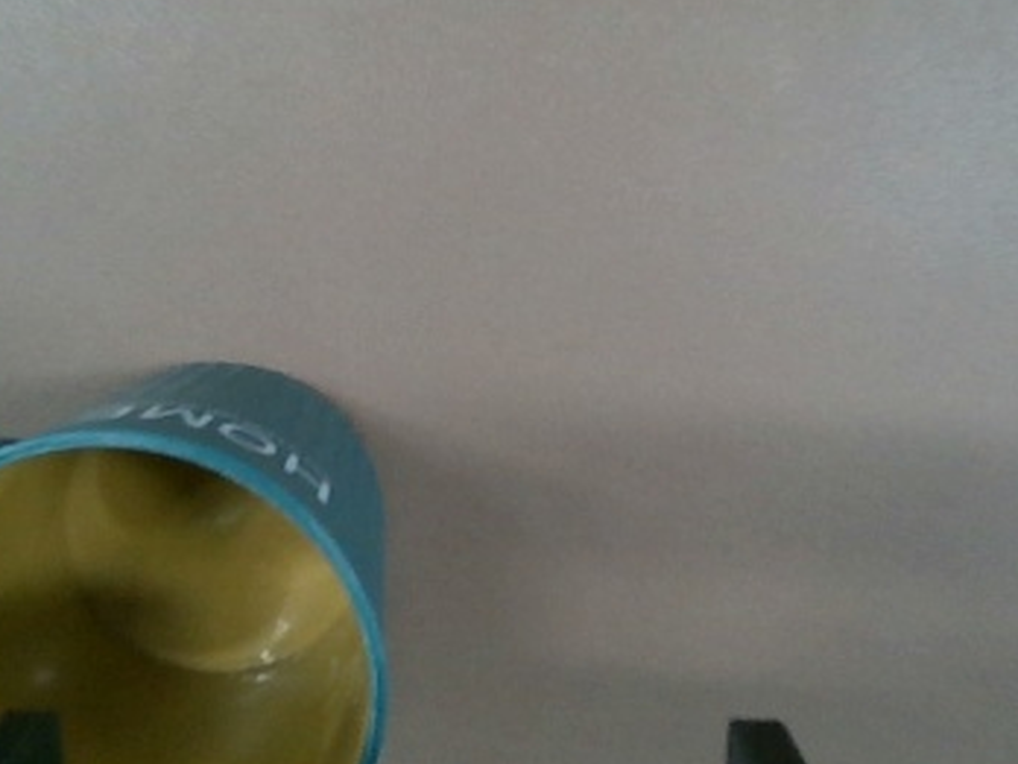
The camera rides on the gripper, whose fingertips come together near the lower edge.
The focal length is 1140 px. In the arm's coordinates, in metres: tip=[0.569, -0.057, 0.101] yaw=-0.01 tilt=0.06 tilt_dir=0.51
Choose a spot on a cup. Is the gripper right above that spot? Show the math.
Cup: pixel (156, 569)
Going straight down, the gripper lands at: (407, 545)
Error right in the image ≈ -0.058 m
Error up in the image ≈ -0.004 m
Image right, in the arm's axes = (cos(yaw), sin(yaw)) = (cos(-0.01), sin(-0.01)) = (1.000, -0.010)
Image up, in the arm's axes = (-sin(yaw), cos(yaw)) = (0.010, 1.000)
Move = error right × image right + error up × image up = -0.058 × (1.000, -0.010) + (-0.004) × (0.010, 1.000) = (-0.058, -0.003) m
Goal = tip + move = (0.569, -0.057) + (-0.058, -0.003) = (0.511, -0.060) m
Distance to move = √((-0.058)² + (-0.003)²) = 0.058 m
Lined up (within 0.02 m)? 0.058 ≥ 0.02, so no
